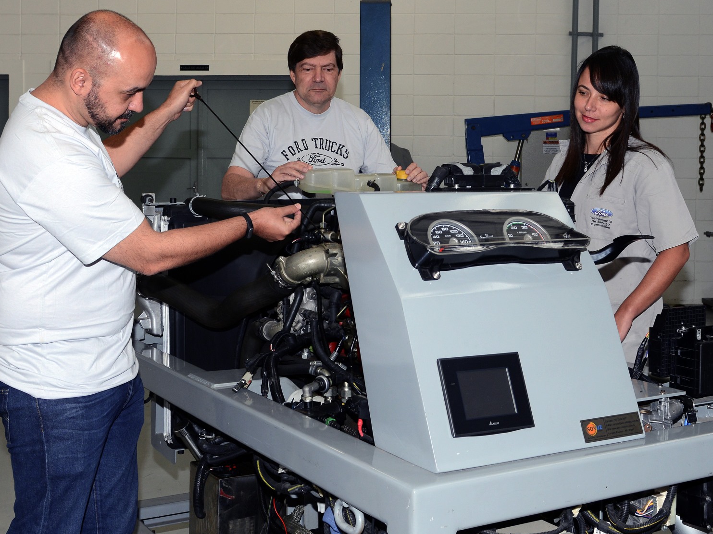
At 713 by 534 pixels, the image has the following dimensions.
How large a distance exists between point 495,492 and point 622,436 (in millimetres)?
286

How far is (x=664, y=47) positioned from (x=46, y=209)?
7081mm

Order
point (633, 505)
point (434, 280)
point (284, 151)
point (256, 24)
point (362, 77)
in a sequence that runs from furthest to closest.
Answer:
point (256, 24) → point (362, 77) → point (284, 151) → point (633, 505) → point (434, 280)

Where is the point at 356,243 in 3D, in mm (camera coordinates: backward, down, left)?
(-1237, -40, 0)

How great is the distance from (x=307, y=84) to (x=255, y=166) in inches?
14.1

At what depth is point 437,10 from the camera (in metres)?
6.97

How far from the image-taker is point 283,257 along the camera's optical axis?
5.15 ft

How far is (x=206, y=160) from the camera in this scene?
7.19 m

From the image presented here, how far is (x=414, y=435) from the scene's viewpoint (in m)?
1.11

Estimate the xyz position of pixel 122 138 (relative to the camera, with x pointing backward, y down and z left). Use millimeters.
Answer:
(-1926, -342, 621)

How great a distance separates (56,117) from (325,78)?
1.25 metres

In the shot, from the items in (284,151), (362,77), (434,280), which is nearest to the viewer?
(434,280)

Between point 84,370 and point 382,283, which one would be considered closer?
point 382,283

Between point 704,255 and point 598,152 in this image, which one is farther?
point 704,255

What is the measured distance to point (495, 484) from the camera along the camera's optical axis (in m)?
1.06

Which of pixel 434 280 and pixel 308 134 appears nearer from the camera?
pixel 434 280

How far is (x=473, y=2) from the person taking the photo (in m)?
6.97

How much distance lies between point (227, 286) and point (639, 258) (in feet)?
3.69

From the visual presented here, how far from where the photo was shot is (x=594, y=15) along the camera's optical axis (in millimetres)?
6987

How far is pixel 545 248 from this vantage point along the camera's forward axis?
123 cm

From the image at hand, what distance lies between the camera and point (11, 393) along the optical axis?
146cm

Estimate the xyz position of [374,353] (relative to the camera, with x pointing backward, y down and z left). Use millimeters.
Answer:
(-1201, 143, -30)

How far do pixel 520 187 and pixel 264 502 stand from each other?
1.18m
